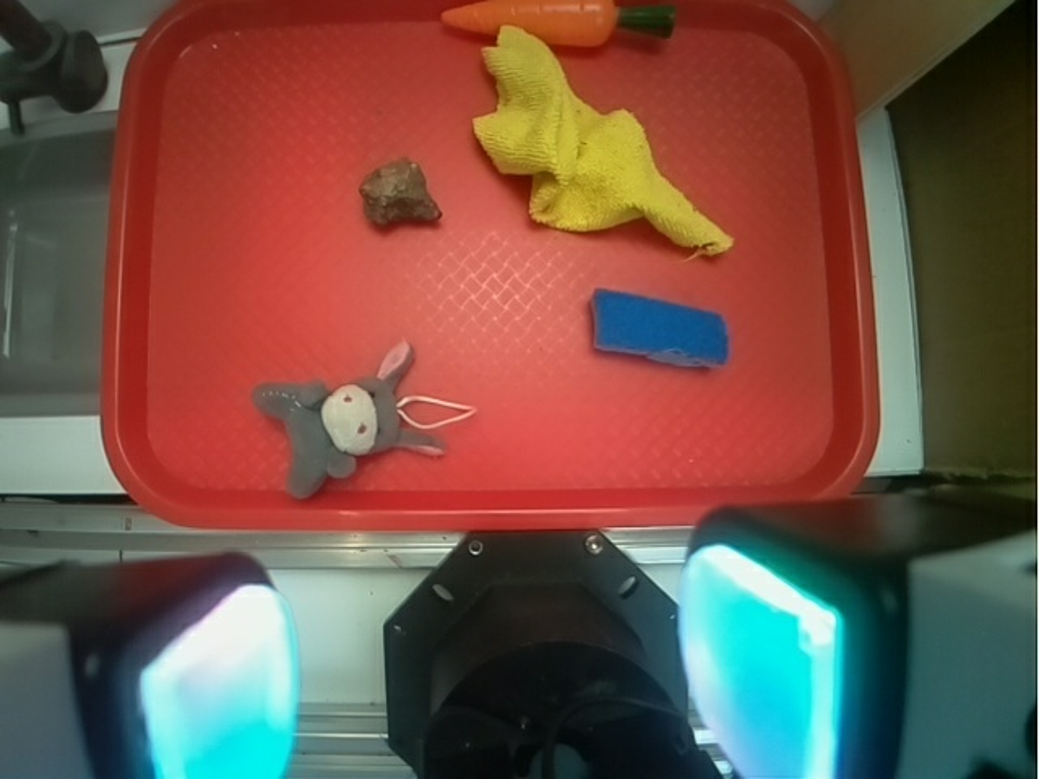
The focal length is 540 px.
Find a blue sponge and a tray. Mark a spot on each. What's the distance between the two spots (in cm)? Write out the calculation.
Blue sponge: pixel (672, 333), depth ≈ 27.2 cm
Tray: pixel (250, 271), depth ≈ 29.1 cm
Offset across the image ≈ 22.8 cm
Depth offset = 29.1 - 27.2 = 1.9 cm
Total distance = sqrt(offset across the image^2 + depth offset^2) = sqrt(22.8^2 + 1.9^2) = 22.9 cm
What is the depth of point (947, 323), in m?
0.28
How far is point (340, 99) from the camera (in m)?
0.30
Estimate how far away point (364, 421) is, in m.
0.25
